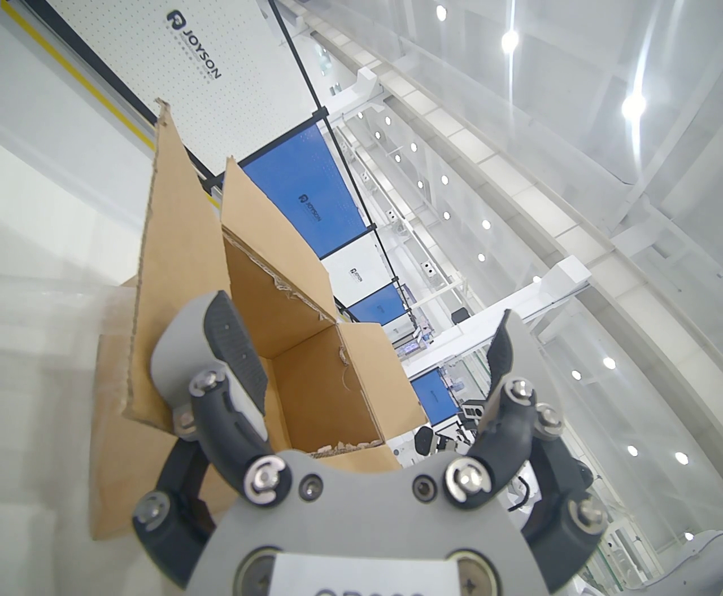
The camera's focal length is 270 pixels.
1. what depth is the box @ (315, 368) at
(1) 68.3 centimetres
(2) 24.6 centimetres
(3) 34.6 centimetres
(4) 48.6 centimetres
4
2. Pick the farther one: the point at (225, 423) or the point at (410, 34).
(1) the point at (225, 423)
(2) the point at (410, 34)
2
3. what depth is the point at (170, 372) at
(1) 7.9 centimetres
(2) 15.3 centimetres
(3) 29.8 centimetres
(4) 4.1 centimetres
1
4. What distance separates the point at (527, 88) from the camera?
(1) 50.8 centimetres
(2) 510.8 centimetres
(3) 236.7 centimetres
(4) 109.7 centimetres
2
5. Depth of the point at (196, 533) from the viewer?
(1) 1.5 centimetres
(2) 13.6 centimetres
(3) 3.1 centimetres
(4) 6.5 centimetres
4
